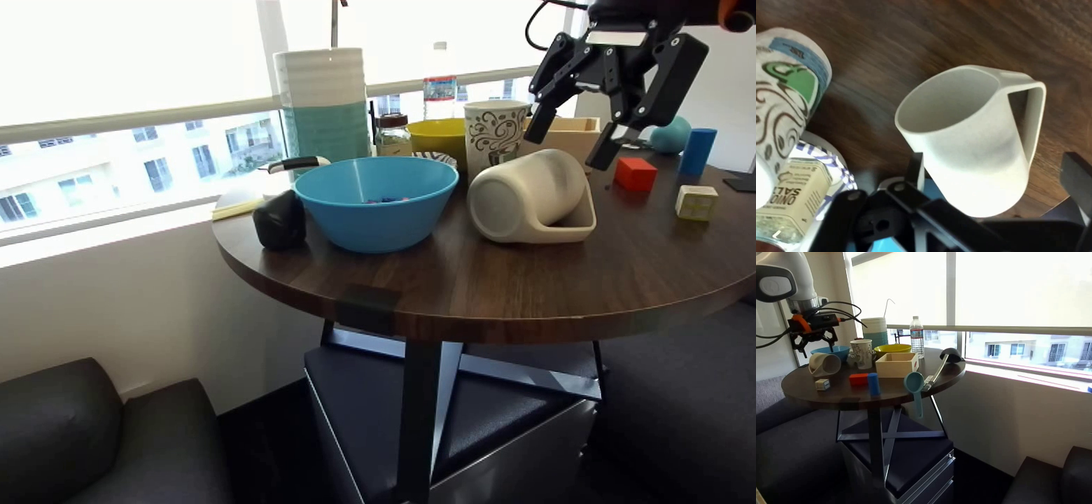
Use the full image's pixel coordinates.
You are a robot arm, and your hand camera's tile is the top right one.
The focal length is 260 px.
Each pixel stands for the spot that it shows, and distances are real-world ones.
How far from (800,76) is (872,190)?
185 millimetres

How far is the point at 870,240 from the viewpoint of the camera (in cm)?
11.4

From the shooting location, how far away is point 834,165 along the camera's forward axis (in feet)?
0.790

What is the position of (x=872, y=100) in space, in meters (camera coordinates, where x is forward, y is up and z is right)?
(0.239, 0.023, -0.046)

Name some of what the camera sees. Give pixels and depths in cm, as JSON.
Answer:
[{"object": "handle", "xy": [1034, 118], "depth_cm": 20.8}, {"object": "spice jar", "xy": [786, 196], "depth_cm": 25.8}]

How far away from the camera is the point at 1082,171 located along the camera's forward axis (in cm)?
12.8

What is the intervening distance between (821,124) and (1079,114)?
0.804 feet

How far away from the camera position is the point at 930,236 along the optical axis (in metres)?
0.096

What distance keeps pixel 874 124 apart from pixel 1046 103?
16.1 cm

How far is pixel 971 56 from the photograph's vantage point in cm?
19.9

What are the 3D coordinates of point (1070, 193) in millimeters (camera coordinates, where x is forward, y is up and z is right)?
(143, -39, 85)

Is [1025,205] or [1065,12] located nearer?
[1065,12]

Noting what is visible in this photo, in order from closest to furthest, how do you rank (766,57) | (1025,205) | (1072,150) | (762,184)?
(762,184), (766,57), (1072,150), (1025,205)

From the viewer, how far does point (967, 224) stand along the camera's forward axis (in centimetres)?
8.5

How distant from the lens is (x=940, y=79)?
0.199 metres

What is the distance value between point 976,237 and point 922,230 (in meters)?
0.024

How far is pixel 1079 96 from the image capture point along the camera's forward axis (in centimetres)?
20.8

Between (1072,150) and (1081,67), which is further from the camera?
(1072,150)
